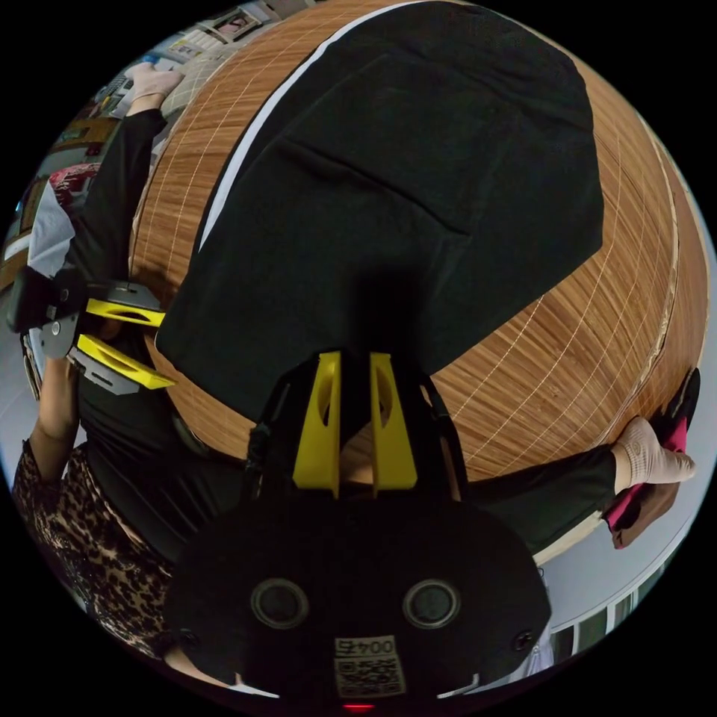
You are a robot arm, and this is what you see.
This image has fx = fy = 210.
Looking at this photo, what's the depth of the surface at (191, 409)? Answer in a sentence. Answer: The distance from the camera to the surface at (191, 409) is 31.3 cm.
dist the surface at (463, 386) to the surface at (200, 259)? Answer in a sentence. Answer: In the real scene, the surface at (463, 386) and the surface at (200, 259) are separated by 31.3 cm, point to point.
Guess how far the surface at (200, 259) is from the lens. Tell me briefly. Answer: The surface at (200, 259) is at a depth of 16.6 cm.
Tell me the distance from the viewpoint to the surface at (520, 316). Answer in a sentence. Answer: From where the picture was taken, the surface at (520, 316) is about 17.1 cm away.
